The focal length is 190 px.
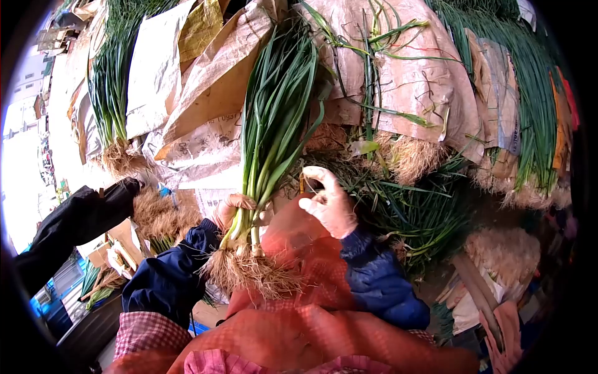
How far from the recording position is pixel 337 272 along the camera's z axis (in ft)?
1.299

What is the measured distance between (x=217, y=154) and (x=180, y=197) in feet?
3.473

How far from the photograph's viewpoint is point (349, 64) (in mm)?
478

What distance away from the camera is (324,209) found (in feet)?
1.045

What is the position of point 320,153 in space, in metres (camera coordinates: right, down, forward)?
(0.101, -0.085, 0.725)

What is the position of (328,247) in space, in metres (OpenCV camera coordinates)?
(0.088, 0.185, 0.467)

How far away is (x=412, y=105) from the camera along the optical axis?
0.389 m

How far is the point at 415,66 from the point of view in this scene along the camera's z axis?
35.4 cm

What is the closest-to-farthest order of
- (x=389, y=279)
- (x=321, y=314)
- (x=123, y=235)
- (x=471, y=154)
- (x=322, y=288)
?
(x=321, y=314) → (x=389, y=279) → (x=322, y=288) → (x=471, y=154) → (x=123, y=235)

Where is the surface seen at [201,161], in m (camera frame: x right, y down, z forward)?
(-0.278, -0.044, 0.529)

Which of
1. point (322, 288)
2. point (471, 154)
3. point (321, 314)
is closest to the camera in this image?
point (321, 314)

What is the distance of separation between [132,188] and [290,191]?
1.349 m

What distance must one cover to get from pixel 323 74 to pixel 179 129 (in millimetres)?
422

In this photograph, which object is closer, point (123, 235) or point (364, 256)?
point (364, 256)

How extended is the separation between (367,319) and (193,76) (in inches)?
22.14

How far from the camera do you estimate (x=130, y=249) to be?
1.979m

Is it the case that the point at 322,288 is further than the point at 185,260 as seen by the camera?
Yes

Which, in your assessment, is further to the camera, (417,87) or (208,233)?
(417,87)

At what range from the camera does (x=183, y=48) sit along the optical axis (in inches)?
15.38

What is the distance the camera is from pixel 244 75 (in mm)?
403

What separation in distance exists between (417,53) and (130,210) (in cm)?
194.1

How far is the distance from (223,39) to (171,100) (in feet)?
0.736

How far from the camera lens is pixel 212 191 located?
1257 millimetres
